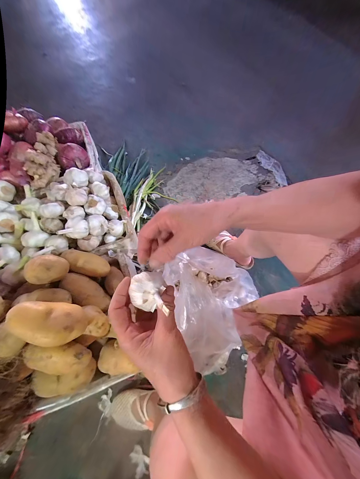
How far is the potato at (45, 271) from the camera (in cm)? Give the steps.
Opposite edges: (22, 274), (69, 264)
Actual size ~ 10.4 cm
Apparent size = sqrt((69 - 22)**2 + (274 - 264)**2) = 48 px
Focal length ~ 180 px
Distance = focal length * actual size / apparent size = 180 * 10.4 / 48 = 39.0 cm
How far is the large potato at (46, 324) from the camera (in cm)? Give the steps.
Opposite edges: (4, 322), (87, 325)
Actual size ~ 15.3 cm
Apparent size = sqrt((87 - 4)**2 + (325 - 322)**2) = 83 px
Distance = focal length * actual size / apparent size = 180 * 15.3 / 83 = 33.2 cm
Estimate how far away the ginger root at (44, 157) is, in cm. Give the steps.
Opposite edges: (37, 132), (43, 188)
Actual size ~ 18.0 cm
Apparent size = sqrt((43 - 37)**2 + (188 - 132)**2) = 56 px
Distance = focal length * actual size / apparent size = 180 * 18.0 / 56 = 57.9 cm
